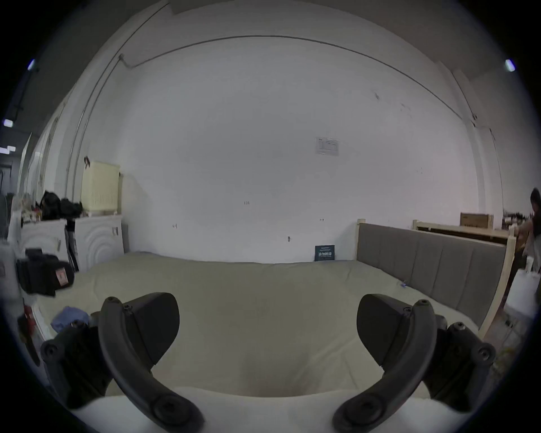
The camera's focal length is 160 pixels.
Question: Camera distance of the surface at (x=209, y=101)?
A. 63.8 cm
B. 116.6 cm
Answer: B

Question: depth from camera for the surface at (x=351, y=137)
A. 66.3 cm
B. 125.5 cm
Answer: B

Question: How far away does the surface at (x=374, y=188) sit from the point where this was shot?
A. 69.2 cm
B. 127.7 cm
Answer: B

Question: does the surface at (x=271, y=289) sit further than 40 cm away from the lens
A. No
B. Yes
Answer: B

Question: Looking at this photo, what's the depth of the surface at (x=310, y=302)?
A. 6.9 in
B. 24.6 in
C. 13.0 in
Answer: B

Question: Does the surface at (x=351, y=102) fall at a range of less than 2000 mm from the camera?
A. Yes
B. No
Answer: A

